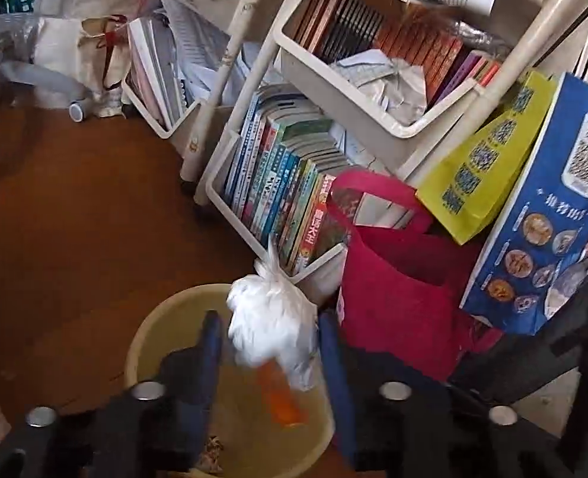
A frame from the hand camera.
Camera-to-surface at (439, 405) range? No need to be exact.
7 centimetres

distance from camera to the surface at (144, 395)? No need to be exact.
8 centimetres

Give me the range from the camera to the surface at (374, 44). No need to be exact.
47 centimetres

